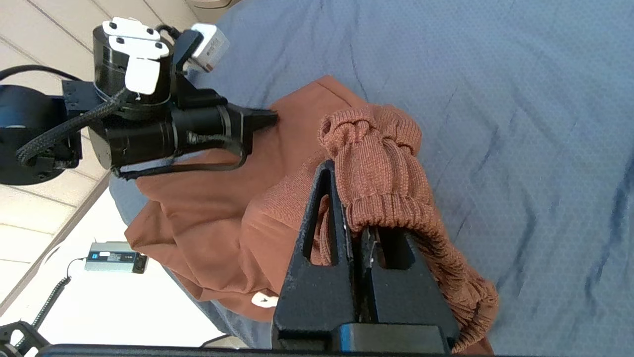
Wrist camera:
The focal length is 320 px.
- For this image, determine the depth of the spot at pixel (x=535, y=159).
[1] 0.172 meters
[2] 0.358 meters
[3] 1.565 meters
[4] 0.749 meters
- [2]
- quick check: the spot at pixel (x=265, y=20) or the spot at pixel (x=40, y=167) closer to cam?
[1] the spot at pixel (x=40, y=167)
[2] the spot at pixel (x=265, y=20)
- [1]
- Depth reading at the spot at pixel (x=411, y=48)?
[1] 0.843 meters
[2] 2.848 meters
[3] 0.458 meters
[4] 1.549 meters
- [3]
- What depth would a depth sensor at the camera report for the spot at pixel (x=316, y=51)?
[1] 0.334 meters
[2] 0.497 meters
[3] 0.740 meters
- [2]
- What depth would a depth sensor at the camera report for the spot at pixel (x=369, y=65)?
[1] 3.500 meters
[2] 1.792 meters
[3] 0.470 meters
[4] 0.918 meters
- [3]
